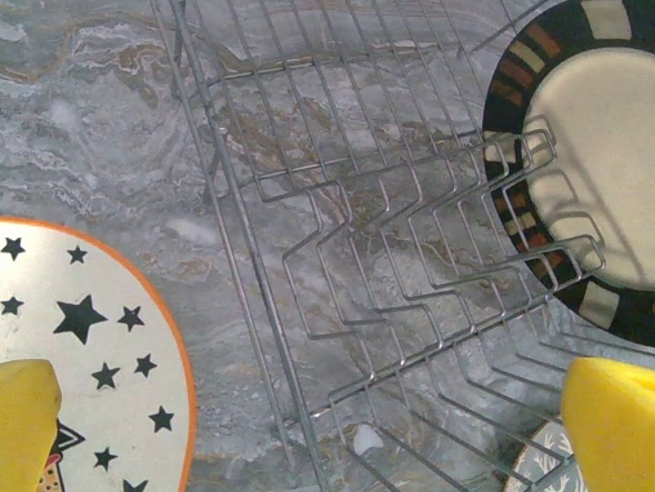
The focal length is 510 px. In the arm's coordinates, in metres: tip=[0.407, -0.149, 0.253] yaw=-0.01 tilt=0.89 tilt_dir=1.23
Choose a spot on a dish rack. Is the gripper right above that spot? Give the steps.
Dish rack: pixel (310, 209)
Where the gripper would land: (165, 393)
Error right in the image ≈ 0.092 m
Error up in the image ≈ 0.126 m
Image right, in the arm's axes = (cos(yaw), sin(yaw)) = (cos(-0.01), sin(-0.01)) = (1.000, -0.010)
Image up, in the arm's axes = (-sin(yaw), cos(yaw)) = (0.010, 1.000)
Move = error right · image right + error up · image up = 0.092 · (1.000, -0.010) + 0.126 · (0.010, 1.000) = (0.093, 0.125) m
New position = tip + move = (0.407, -0.149) + (0.093, 0.125) = (0.500, -0.024) m
Length of the move = √(0.093² + 0.125²) = 0.156 m
Lined up (within 0.02 m)? 0.156 ≥ 0.02, so no
